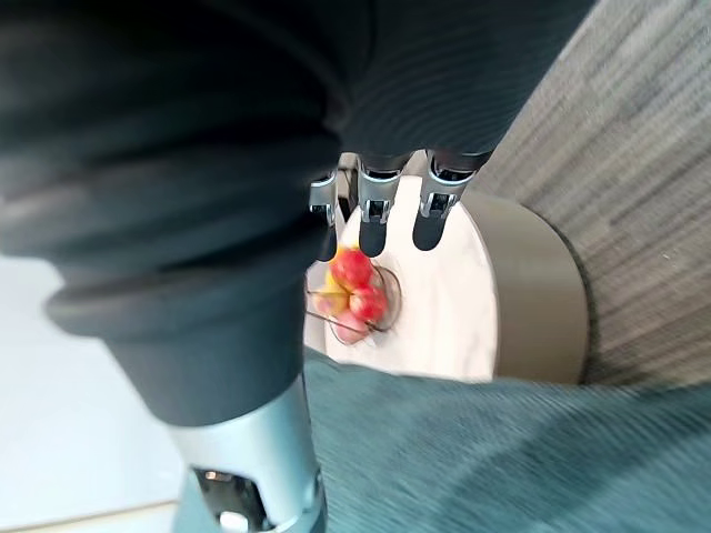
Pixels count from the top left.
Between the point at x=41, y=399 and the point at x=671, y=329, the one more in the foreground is the point at x=671, y=329.
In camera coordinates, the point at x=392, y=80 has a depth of 6.5 cm.
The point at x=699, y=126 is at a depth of 47.4 cm.
